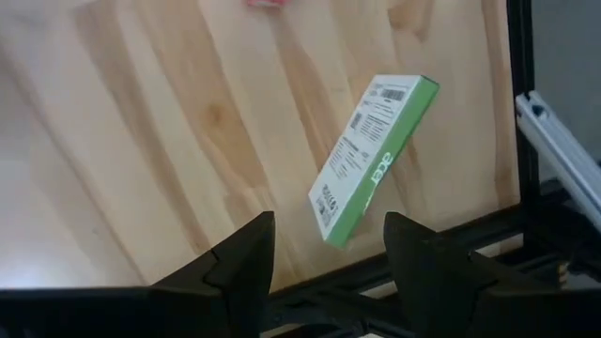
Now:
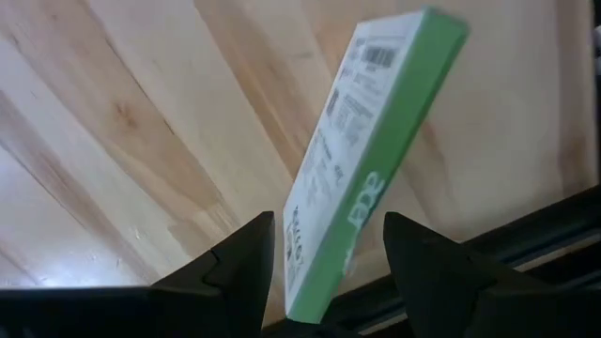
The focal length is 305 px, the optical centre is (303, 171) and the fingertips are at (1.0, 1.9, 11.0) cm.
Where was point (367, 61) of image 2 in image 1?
[385, 97]
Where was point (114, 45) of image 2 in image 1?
[220, 67]
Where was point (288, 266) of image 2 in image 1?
[323, 216]
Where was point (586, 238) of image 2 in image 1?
[512, 237]
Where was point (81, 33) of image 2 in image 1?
[202, 57]
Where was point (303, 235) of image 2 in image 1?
[336, 196]
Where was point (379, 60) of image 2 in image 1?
[393, 97]
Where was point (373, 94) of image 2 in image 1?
[389, 113]
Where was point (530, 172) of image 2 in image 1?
[476, 186]
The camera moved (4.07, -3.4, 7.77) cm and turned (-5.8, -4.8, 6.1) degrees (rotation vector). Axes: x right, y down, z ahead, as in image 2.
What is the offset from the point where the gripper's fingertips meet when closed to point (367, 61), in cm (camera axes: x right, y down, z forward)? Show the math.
Same point in image 1: (385, 97)
Lens distortion: small
With the camera's turn undone = (385, 97) rotated by (5.8, 4.8, -6.1) degrees = (406, 51)
Parallax in x = 406 - 367 = 39 px
Pixels from centre = 406 - 303 = 103 px
Depth = (focal length × move right - pixels from centre × move ahead) / parallax = (305 × 4.07 - 103 × 7.77) / 39 = (1241.35 - 800.31) / 39 = 441.04 / 39 = 11.3 cm
Right of the camera = (x - centre x) × depth / focal length = (367 - 303) × 11.3 / 305 = 2.4 cm
Down from the camera = (y - centre y) × depth / focal length = (61 - 171) × 11.3 / 305 = -4.1 cm
From the fingertips = (right, down, depth) - fingertips = (2.4, -4.1, 11.3) - (1.0, 1.9, 11.0) = (1.4, -6.0, 0.3) cm
Would the fingertips close on that exact spot? no
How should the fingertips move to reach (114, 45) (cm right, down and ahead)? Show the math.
Same point in image 1: (220, 67)
Lens distortion: small
With the camera's turn undone = (220, 67) rotated by (5.8, 4.8, -6.1) degrees = (232, 42)
Parallax in x = 232 - 114 = 118 px
Pixels from centre = 232 - 303 = -71 px
Depth = (focal length × move right - pixels from centre × move ahead) / parallax = (305 × 4.07 - (-71) × 7.77) / 118 = (1241.35 - (-551.67)) / 118 = 1793.02 / 118 = 15.2 cm
Right of the camera ≈ -9.6 cm
Down from the camera ≈ -6.4 cm
From the fingertips = (right, down, depth) - fingertips = (-9.6, -6.4, 15.2) - (1.0, 1.9, 11.0) = (-10.6, -8.3, 4.2) cm
Would the fingertips close on that exact spot? no
